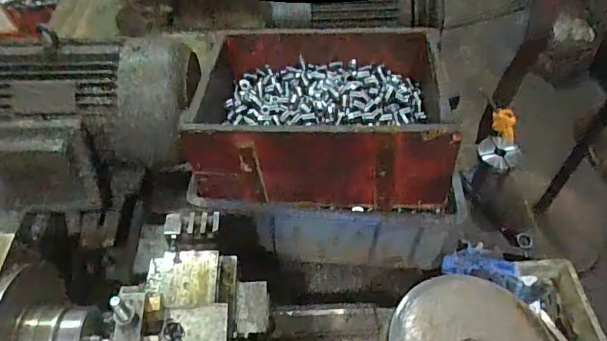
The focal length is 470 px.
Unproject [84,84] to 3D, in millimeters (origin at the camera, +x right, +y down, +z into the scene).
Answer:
(-293, -115, 624)

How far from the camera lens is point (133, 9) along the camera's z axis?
124.9 centimetres

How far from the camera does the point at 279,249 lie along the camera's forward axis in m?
0.746

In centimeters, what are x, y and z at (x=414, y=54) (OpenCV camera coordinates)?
(17.3, -18.1, 72.9)

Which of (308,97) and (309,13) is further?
(309,13)

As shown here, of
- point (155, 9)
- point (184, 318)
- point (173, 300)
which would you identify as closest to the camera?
point (184, 318)

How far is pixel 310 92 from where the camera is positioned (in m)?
0.700

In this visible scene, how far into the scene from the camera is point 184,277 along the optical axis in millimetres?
565

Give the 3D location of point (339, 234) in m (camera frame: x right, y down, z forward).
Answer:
(0.055, 0.097, 0.711)

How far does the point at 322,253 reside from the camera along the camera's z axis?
2.400ft

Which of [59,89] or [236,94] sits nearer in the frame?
[59,89]

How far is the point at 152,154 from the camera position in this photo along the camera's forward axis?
0.678m

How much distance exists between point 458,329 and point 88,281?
0.533 meters

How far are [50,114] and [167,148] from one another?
15.5 centimetres

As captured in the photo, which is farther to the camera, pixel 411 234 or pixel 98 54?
pixel 411 234

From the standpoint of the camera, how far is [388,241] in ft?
2.343

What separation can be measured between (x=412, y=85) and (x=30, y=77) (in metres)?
0.549

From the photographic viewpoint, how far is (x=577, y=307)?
26.73 inches

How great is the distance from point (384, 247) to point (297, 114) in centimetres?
24.6

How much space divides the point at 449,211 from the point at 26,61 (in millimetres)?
620

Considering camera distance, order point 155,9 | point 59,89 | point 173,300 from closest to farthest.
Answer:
1. point 173,300
2. point 59,89
3. point 155,9

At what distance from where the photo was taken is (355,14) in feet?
2.937

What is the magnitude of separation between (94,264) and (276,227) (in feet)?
0.933
